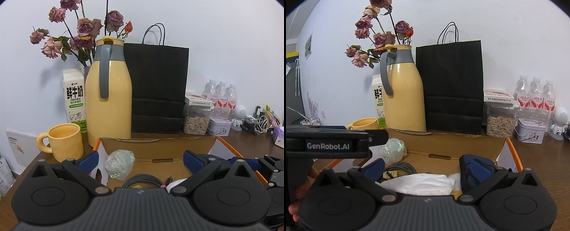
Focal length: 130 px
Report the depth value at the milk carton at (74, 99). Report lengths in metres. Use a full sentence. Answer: Along the camera's viewing axis, the milk carton at (74, 99) is 0.405 meters out.
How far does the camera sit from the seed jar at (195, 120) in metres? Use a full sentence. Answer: From the viewpoint of this photo, the seed jar at (195, 120) is 0.477 meters away.
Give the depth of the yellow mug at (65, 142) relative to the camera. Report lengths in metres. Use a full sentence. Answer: The range from the camera to the yellow mug at (65, 142) is 0.277 meters.
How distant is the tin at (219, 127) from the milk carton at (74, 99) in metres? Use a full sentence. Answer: The distance from the milk carton at (74, 99) to the tin at (219, 127) is 0.562 meters.
